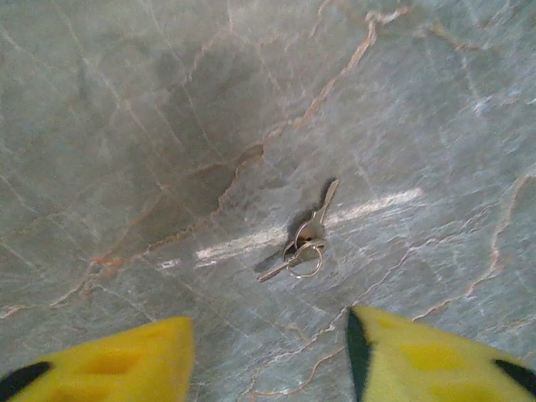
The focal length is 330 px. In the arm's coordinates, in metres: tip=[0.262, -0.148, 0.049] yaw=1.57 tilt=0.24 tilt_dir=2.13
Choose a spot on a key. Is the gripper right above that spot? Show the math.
Key: at (316, 244)
Where the gripper would land: (248, 260)
Gap right in the picture: about 0.028 m
Gap up in the picture: about 0.004 m
Picture right, in the arm's axes = (cos(yaw), sin(yaw)) = (cos(1.57), sin(1.57)) = (0.001, 1.000)
Picture up, in the arm's axes = (-sin(yaw), cos(yaw)) = (-1.000, 0.001)
Move = gap right * picture right + gap up * picture up = 0.028 * (0.001, 1.000) + 0.004 * (-1.000, 0.001) = (-0.004, 0.028) m
Target = tip + move = (0.262, -0.148) + (-0.004, 0.028) = (0.258, -0.120) m
Length of the move = sqrt((-0.004)^2 + 0.028^2) = 0.028 m
Lined up (within 0.02 m)? 0.028 >= 0.02, so no
